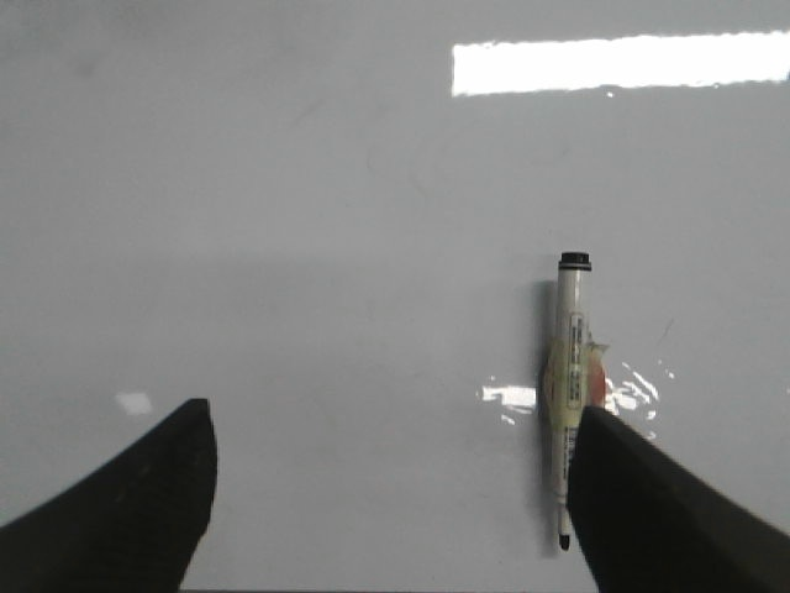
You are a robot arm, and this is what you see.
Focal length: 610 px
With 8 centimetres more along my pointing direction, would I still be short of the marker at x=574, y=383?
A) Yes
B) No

A

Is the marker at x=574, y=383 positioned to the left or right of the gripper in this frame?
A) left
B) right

B

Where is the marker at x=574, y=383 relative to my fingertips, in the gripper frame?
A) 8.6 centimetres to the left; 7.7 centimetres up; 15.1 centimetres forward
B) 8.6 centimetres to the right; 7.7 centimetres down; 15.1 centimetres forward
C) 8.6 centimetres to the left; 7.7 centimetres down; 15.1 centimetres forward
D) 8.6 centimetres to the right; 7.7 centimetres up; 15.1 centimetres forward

B

